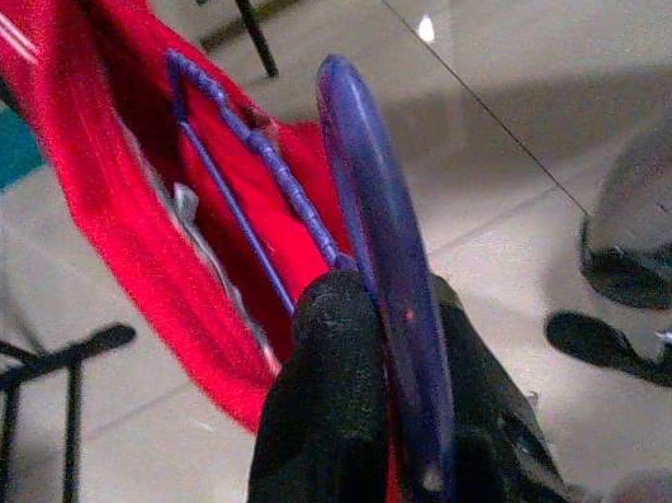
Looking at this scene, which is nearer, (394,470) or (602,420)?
(394,470)

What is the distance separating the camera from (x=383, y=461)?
0.06 m

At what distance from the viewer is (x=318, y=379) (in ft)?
0.21

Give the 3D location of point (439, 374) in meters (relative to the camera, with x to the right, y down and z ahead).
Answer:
(0.013, 0.015, 0.064)

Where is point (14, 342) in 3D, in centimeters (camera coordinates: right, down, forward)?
(-63.1, 17.9, 100.6)

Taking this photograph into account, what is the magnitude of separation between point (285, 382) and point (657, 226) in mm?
402

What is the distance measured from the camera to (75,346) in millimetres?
939

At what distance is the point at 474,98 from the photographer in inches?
38.70

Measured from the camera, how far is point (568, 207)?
0.83 metres

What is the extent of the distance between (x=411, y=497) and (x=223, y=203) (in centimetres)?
13.2

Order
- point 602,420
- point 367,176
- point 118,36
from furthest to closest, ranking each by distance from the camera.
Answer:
point 602,420 → point 118,36 → point 367,176

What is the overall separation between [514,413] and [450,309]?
0.065ft

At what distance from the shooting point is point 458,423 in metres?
0.06

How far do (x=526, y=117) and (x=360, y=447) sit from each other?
0.99 m

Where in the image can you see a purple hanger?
(383, 259)

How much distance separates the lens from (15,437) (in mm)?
908

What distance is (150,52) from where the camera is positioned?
0.18 meters

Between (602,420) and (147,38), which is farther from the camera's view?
(602,420)
